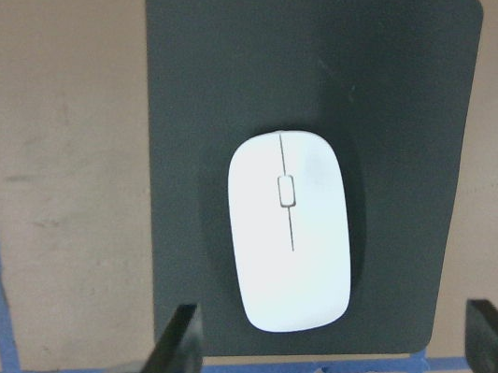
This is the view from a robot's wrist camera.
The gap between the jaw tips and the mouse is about 7.7 cm.
